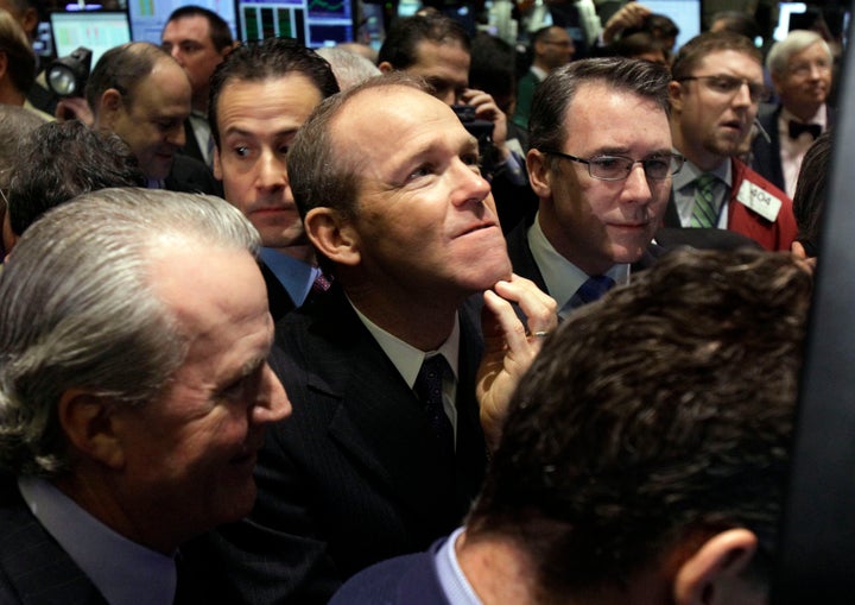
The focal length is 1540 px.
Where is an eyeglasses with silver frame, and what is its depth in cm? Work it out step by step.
Location: (732, 86)
Edge pixels: (678, 79), (770, 95)
Span in the image = √((770 − 678)² + (95 − 79)²) = 93 px
True span ≈ 15.8 cm
Depth = focal length × true span / span in the image = 1540 × 15.8 / 93 = 261.6 cm
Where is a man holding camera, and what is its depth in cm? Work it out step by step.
Location: (451, 86)
Edge pixels: (409, 17), (525, 202)
Span in the image = √((525 − 409)² + (202 − 17)²) = 218 px
True span ≈ 37.8 cm
Depth = focal length × true span / span in the image = 1540 × 37.8 / 218 = 267.0 cm
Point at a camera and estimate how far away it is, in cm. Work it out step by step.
Location: (477, 132)
Edge pixels: (462, 105), (493, 162)
Span in the image = √((493 − 462)² + (162 − 105)²) = 65 px
True span ≈ 10.2 cm
Depth = focal length × true span / span in the image = 1540 × 10.2 / 65 = 241.7 cm
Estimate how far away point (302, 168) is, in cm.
180.3
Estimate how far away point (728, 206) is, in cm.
250.8
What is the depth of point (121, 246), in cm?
150.5
